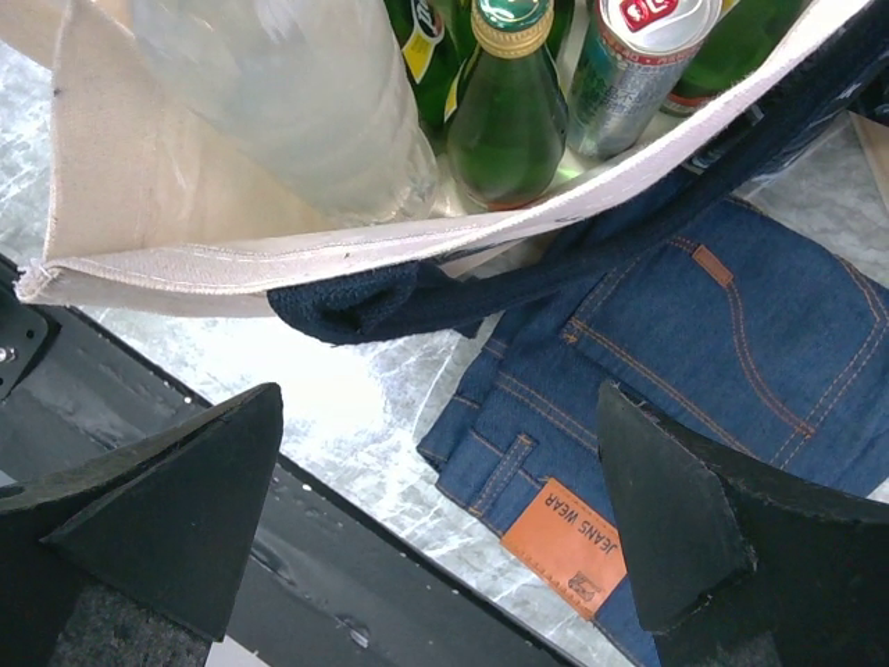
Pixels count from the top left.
Do you have the folded blue denim jeans in sight? (yes/no)
Answer: yes
Say how far the tool tip is from the dark navy strap handle at [375, 299]. Reply in plain English. (Use "NOT_FOUND" if it's out of view.)
Answer: The dark navy strap handle at [375, 299] is located 3.3 centimetres from the end effector's fingertips.
